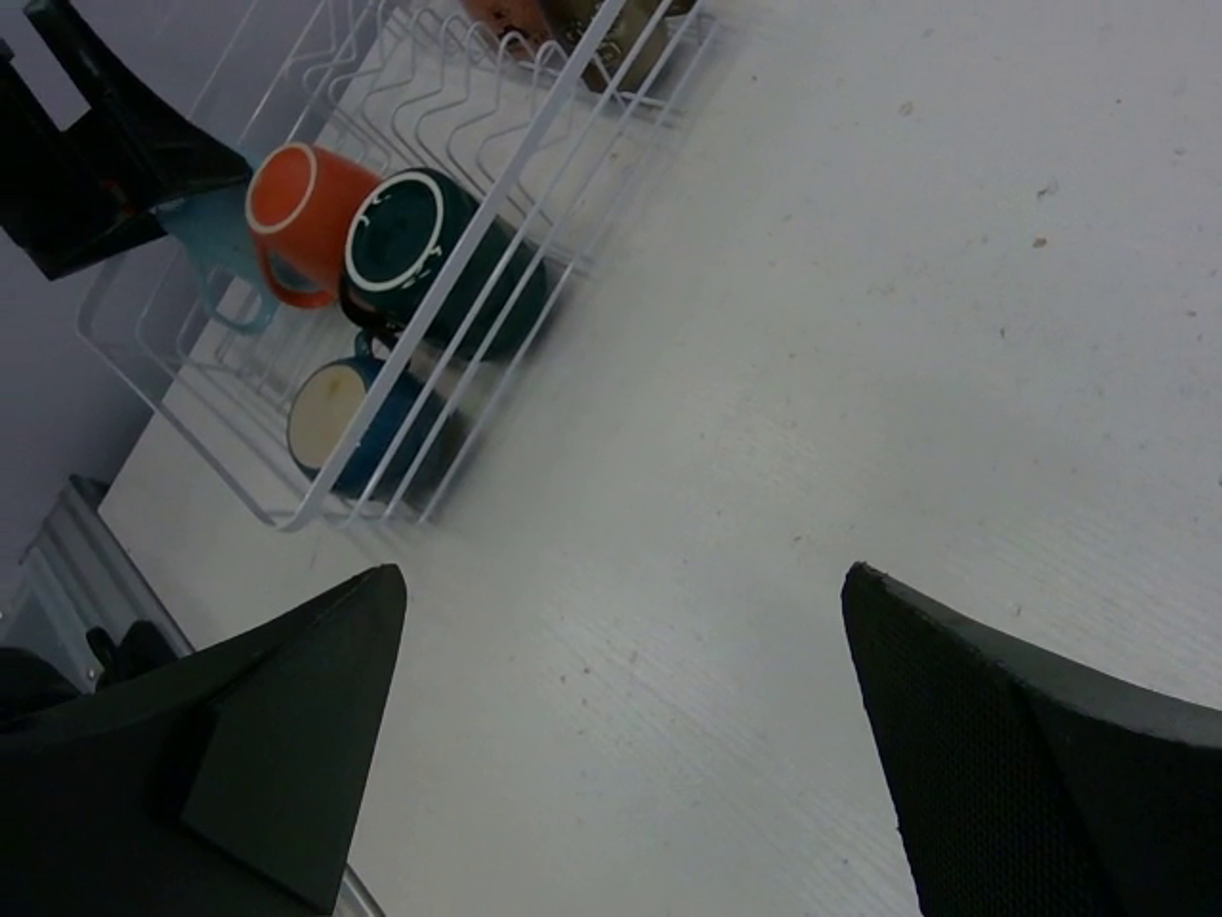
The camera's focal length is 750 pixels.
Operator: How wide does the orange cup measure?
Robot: 6.2 cm.
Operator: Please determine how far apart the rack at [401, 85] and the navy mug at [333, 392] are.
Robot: 32.1 cm.
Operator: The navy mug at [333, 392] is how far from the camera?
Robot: 42.5 cm.
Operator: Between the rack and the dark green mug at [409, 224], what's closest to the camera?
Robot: The dark green mug.
